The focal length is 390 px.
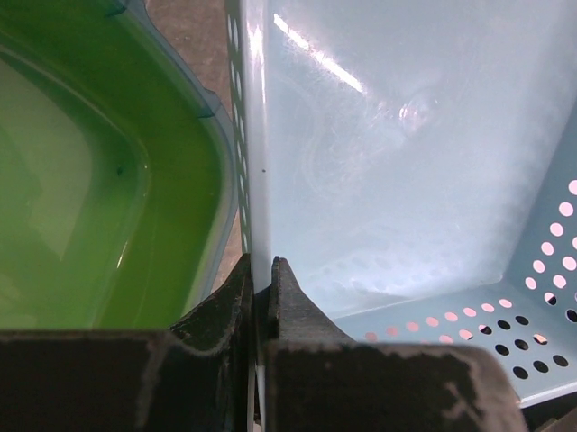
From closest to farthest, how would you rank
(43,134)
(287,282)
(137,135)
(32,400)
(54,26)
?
1. (32,400)
2. (287,282)
3. (54,26)
4. (43,134)
5. (137,135)

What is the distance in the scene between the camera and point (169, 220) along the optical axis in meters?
0.340

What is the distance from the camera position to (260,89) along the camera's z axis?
10.0 centimetres

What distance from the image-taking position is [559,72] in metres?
0.213

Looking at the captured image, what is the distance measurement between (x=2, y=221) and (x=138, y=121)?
0.117 metres

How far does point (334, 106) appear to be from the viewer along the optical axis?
184 millimetres

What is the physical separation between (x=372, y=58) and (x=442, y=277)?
0.518 ft

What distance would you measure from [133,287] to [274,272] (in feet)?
0.820

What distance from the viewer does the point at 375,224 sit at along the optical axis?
8.93 inches

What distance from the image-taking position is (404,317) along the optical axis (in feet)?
0.843

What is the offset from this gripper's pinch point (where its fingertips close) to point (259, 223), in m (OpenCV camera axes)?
(-0.001, -0.016, -0.034)

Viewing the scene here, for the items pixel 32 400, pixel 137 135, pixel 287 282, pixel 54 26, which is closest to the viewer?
pixel 32 400

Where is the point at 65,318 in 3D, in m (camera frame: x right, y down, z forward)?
(-0.179, 0.082, 0.307)

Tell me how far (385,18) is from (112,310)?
0.978 ft

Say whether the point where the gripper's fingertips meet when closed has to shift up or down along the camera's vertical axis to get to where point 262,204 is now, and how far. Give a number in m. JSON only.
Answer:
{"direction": "up", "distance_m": 0.022}

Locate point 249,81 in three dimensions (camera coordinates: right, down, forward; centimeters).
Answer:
(-1.0, -3.4, 9.8)

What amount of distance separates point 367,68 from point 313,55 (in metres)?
0.028

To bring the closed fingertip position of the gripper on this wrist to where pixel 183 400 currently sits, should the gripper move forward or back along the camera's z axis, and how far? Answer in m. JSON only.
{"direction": "back", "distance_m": 0.109}

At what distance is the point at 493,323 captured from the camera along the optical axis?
255mm

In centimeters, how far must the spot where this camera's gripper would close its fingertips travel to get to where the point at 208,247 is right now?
18.7

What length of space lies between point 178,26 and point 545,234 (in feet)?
1.162

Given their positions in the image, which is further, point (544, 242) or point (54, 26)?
point (544, 242)

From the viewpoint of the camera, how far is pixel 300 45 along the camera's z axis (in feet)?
0.546

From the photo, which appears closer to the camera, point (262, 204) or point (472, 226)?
point (262, 204)

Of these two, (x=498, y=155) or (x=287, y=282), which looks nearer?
(x=287, y=282)

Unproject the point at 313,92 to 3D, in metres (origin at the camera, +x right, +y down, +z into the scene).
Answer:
(0.011, -0.056, 0.178)

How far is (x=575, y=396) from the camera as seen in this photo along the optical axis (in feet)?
0.764
